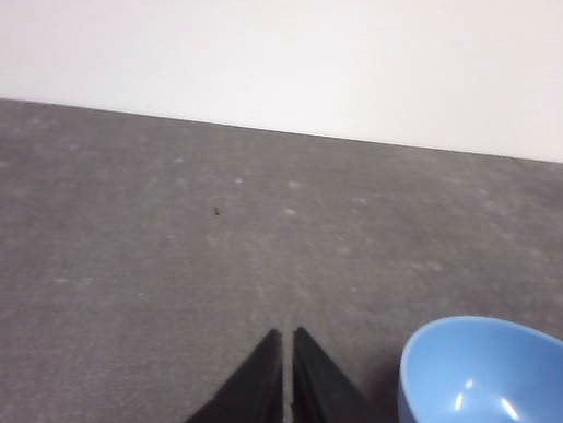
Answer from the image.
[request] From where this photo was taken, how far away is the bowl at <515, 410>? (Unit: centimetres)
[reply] approx. 30.5 cm
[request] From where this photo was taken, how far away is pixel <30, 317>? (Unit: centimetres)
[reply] approx. 31.4 cm
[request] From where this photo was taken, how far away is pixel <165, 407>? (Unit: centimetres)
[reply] approx. 27.0 cm
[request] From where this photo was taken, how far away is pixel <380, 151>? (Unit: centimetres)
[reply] approx. 74.7 cm
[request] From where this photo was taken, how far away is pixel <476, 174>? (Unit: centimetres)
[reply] approx. 72.8 cm
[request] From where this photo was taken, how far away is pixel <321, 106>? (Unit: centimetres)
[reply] approx. 73.7 cm
